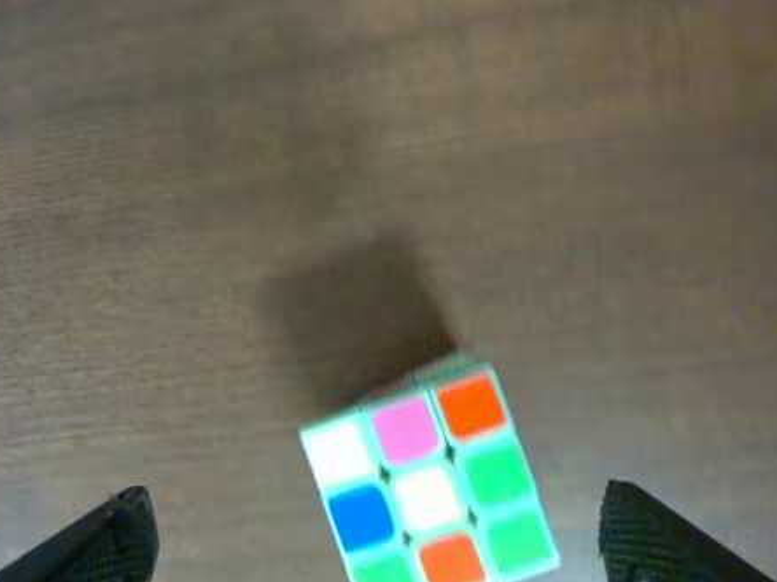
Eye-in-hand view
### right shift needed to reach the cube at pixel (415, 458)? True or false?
true

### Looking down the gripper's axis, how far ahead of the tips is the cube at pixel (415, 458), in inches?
About 1.8 inches, forward only.

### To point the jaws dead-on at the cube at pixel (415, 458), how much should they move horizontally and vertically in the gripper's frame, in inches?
The gripper should go 0.5 inches right and 0.9 inches down.

